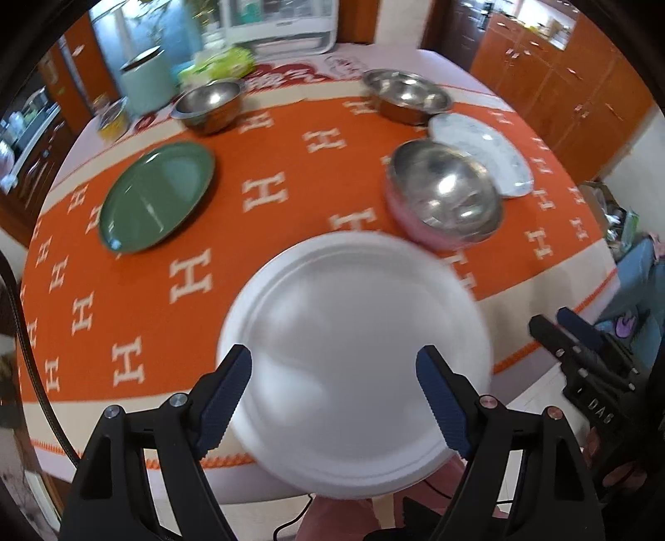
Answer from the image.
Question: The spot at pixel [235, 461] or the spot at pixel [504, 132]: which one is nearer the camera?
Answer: That would be the spot at pixel [235, 461].

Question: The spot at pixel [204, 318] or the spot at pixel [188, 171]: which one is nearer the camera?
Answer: That would be the spot at pixel [204, 318].

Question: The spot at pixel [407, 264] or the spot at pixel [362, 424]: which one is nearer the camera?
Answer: That would be the spot at pixel [362, 424].

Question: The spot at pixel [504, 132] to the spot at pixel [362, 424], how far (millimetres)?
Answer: roughly 564 millimeters

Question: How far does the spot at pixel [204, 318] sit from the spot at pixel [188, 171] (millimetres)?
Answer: They're about 193 millimeters apart.

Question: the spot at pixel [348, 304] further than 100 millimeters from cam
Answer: Yes

